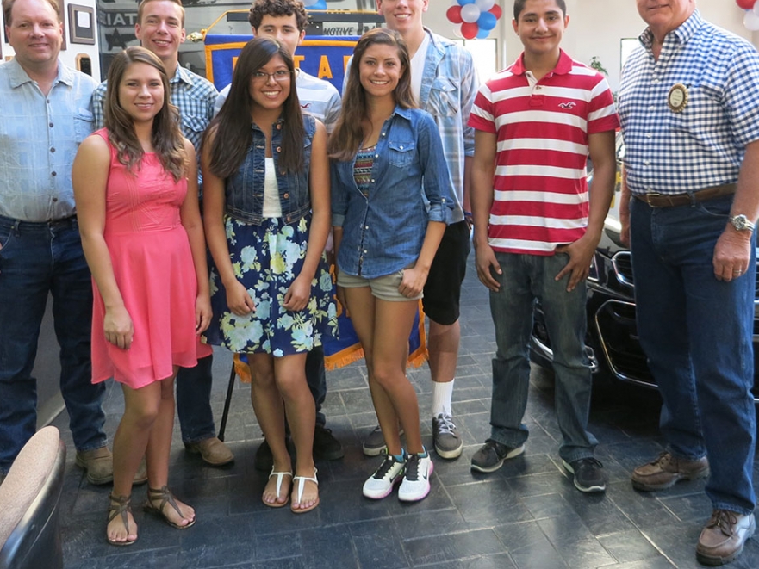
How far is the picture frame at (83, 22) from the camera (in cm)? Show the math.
Edges: (81, 5), (82, 44)
Real size ≈ 29.6 cm
Size in pixels = √((82 - 81)² + (44 - 5)²) = 39 px
Focal length ≈ 720 px
Distance = focal length × real size / size in pixels = 720 × 29.6 / 39 = 546.5 cm
